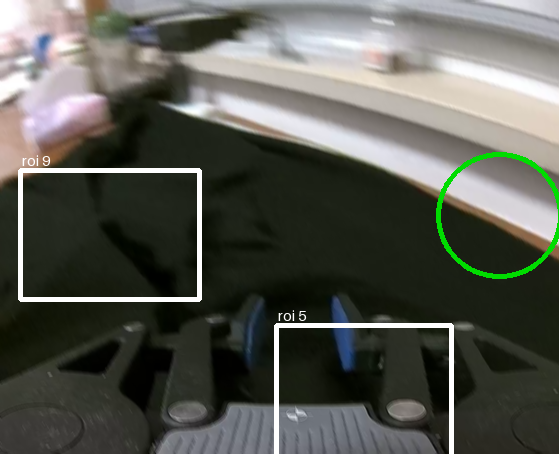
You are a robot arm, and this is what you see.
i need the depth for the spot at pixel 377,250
30.3 cm.
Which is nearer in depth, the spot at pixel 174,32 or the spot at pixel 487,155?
The spot at pixel 487,155.
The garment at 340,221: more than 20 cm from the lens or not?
Yes.
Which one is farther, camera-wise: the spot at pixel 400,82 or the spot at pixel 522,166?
The spot at pixel 400,82.
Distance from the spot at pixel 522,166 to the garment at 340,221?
18.9 cm.
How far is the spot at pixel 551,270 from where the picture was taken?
25.9 cm.
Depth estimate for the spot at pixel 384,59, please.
37.5 cm.
